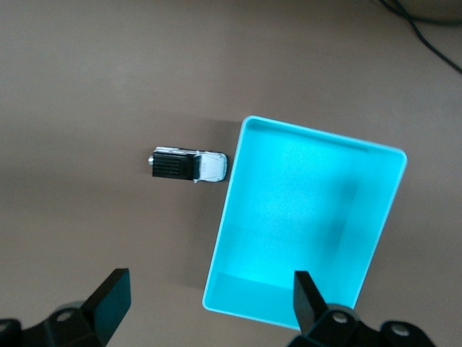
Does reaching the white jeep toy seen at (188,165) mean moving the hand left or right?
left
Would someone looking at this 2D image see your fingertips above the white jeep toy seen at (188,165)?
No.
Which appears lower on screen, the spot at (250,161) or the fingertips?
The fingertips.
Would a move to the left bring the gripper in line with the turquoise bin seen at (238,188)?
No.
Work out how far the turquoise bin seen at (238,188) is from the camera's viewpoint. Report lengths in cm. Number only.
44
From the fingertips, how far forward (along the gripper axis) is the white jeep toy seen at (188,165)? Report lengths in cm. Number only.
23
